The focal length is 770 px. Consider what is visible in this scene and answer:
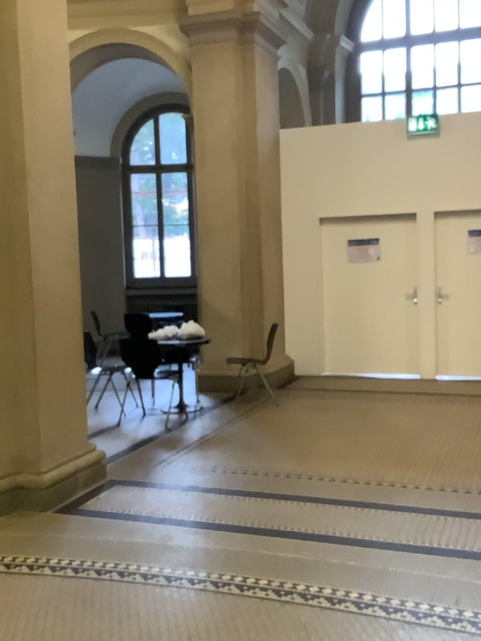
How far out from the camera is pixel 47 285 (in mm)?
4896

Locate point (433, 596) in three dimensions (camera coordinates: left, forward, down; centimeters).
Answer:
(-85, 342, 122)

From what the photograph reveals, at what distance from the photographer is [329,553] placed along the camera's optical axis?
3.95 m

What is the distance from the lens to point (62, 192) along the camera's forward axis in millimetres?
4939

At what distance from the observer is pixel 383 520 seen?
4382 mm

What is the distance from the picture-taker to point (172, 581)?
3.65m

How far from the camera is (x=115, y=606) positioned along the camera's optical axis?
134 inches

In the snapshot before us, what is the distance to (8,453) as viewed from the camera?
4.82 metres

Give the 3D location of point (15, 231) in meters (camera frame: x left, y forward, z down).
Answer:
(1.40, 4.79, -0.55)

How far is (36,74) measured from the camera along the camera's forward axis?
4842 millimetres

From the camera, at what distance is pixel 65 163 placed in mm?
4948
